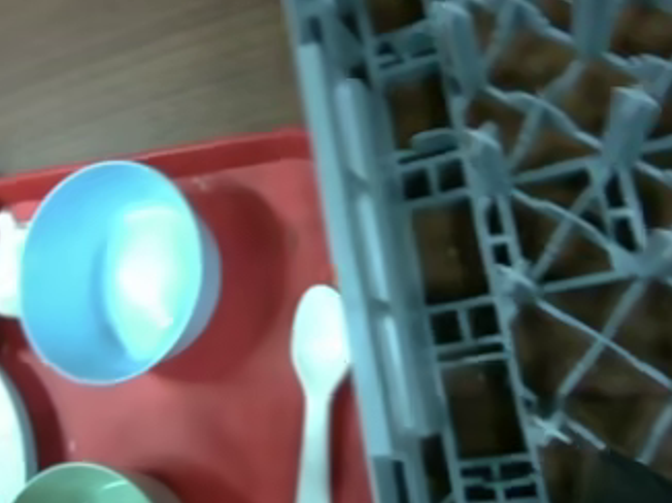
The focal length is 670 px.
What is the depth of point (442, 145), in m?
0.324
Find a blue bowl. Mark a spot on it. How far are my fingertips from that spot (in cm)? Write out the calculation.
Where the fingertips would meet: at (272, 482), depth ≈ 9.5 cm
Blue bowl: at (116, 271), depth ≈ 40.3 cm
Ahead = object depth - fingertip depth = 40.3 - 9.5 = 30.8 cm
Right of the fingertips ≈ -9.5 cm
Down from the fingertips ≈ -1.4 cm
Distance = √(ahead² + right² + down²) = √(30.8² + (-9.5)² + (-1.4)²) = 32.3 cm
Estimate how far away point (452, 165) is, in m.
0.325
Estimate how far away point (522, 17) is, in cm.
31.2
